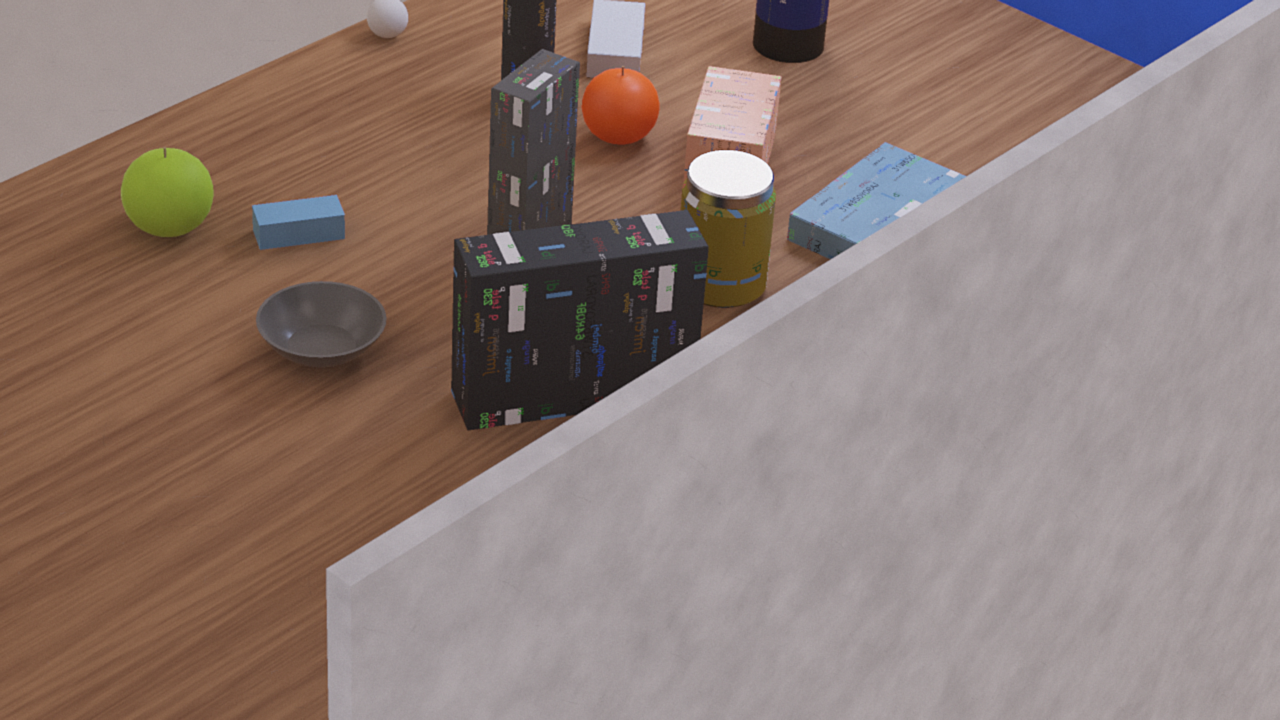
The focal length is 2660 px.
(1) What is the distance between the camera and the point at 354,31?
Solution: 2.79 metres
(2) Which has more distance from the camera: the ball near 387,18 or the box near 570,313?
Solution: The ball
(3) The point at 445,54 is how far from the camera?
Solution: 2.76 metres
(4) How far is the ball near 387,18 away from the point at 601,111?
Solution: 0.29 metres
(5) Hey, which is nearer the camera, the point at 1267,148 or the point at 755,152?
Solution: The point at 1267,148
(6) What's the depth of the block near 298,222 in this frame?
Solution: 2.45 metres
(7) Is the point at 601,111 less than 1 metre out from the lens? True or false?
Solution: False
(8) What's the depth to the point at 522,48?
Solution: 2.64 metres
